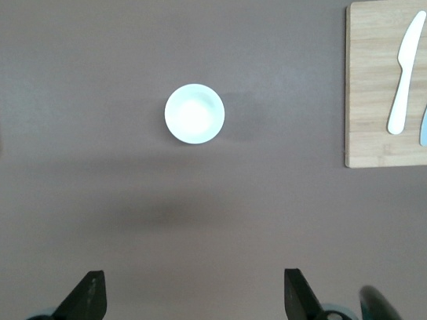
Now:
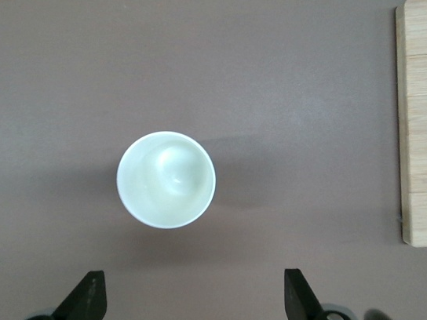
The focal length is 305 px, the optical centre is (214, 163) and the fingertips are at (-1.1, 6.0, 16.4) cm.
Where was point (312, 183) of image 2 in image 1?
[287, 125]
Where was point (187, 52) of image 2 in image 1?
[205, 34]
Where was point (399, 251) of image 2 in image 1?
[342, 172]
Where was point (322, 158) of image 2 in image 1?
[294, 108]
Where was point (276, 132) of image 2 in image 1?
[264, 90]
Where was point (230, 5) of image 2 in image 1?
[235, 1]
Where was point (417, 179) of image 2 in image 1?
[354, 122]
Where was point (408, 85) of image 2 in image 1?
[351, 60]
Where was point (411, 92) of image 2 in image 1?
[353, 65]
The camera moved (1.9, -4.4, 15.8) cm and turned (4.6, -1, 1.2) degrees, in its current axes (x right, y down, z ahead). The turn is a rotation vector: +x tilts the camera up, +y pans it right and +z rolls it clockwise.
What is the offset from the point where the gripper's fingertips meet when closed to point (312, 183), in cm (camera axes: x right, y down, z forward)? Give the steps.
Match in image 1: (287, 125)
Lens distortion: small
Corrected for the turn = (287, 125) rotated by (-4.6, 1, -1.2) degrees = (292, 148)
Parallax in y = 148 - 183 = -35 px
Pixels from centre = 148 - 163 = -15 px
Depth = (focal length · move down - pixels from centre · move ahead) / parallax = (305 · (-4.4) - (-15) · 15.8) / (-35) = (-1342 - (-237)) / (-35) = -1105 / (-35) = 31.6 cm
Right of the camera = (x - centre x) · depth / focal length = (312 - 214) · 31.6 / 305 = 10.2 cm
Down from the camera = (y - centre y) · depth / focal length = (183 - 163) · 31.6 / 305 = 2.1 cm
From the fingertips = (right, down, depth) - fingertips = (10.2, 2.1, 31.6) - (-1.1, 6.0, 16.4) = (11.3, -3.9, 15.2) cm
Between the fingers? no
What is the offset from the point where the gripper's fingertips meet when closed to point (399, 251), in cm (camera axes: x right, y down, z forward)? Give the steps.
Match in image 1: (342, 172)
Lens distortion: small
Corrected for the turn = (342, 172) rotated by (-4.6, 1, -1.2) degrees = (349, 194)
Parallax in y = 194 - 251 = -57 px
Pixels from centre = 194 - 163 = 31 px
Depth = (focal length · move down - pixels from centre · move ahead) / parallax = (305 · (-4.4) - 31 · 15.8) / (-57) = (-1342 - 489.8) / (-57) = -1831.8 / (-57) = 32.1 cm
Right of the camera ≈ 19.7 cm
Down from the camera ≈ 9.4 cm
From the fingertips = (right, down, depth) - fingertips = (19.7, 9.4, 32.1) - (-1.1, 6.0, 16.4) = (20.8, 3.4, 15.7) cm
Between the fingers? no
